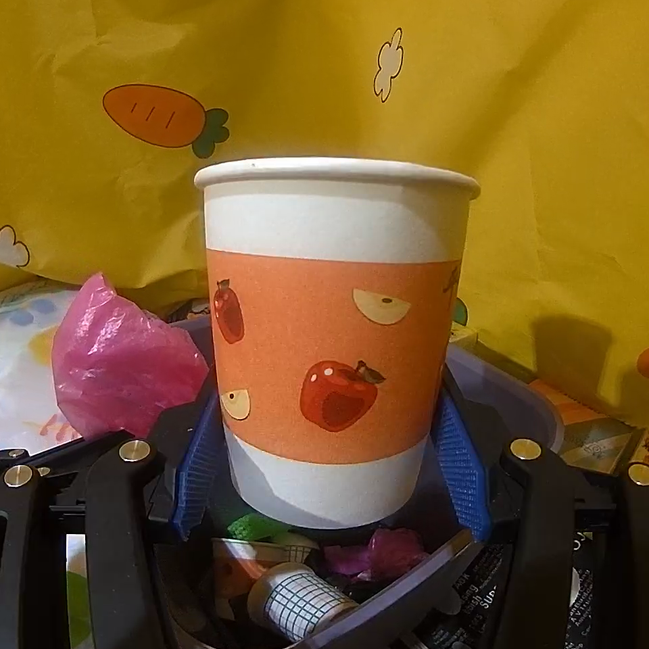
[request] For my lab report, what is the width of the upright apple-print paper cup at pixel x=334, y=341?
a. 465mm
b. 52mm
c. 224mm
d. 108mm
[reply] b.
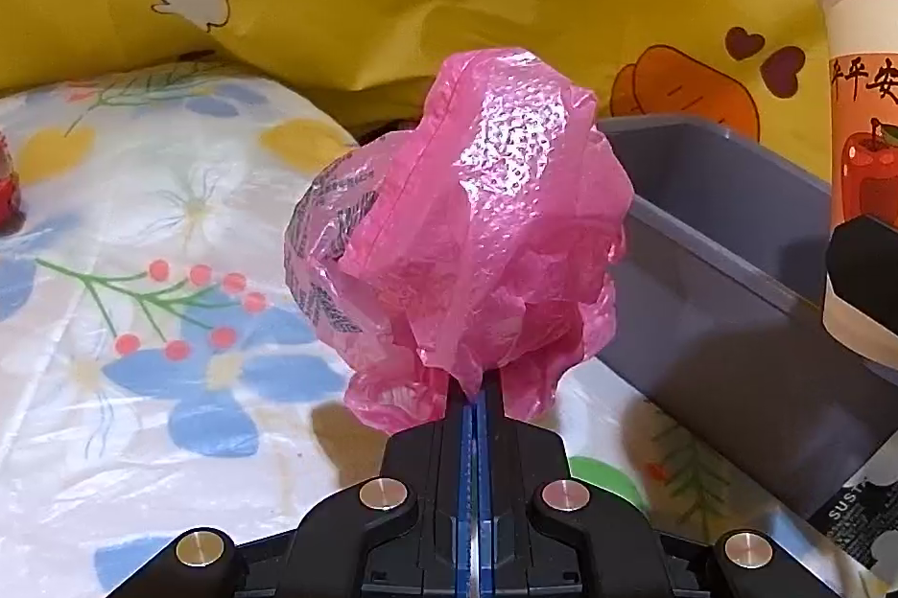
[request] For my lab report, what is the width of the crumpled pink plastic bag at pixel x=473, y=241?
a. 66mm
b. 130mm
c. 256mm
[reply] a.
